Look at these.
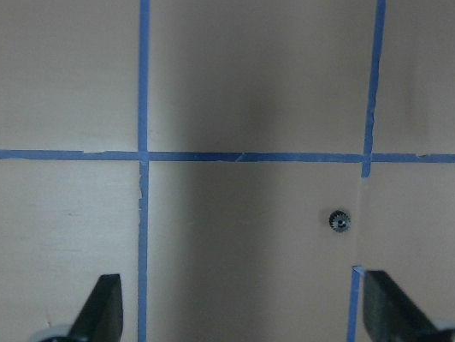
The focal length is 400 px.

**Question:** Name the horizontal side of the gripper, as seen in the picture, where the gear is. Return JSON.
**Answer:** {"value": "right"}

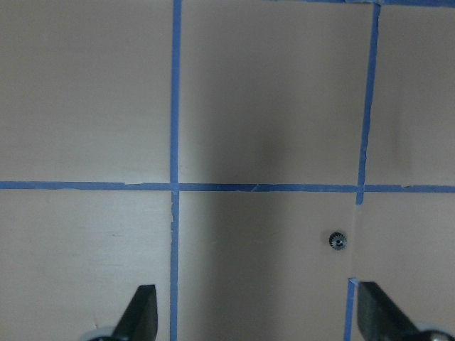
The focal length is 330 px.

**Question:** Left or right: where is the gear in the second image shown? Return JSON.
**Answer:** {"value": "right"}

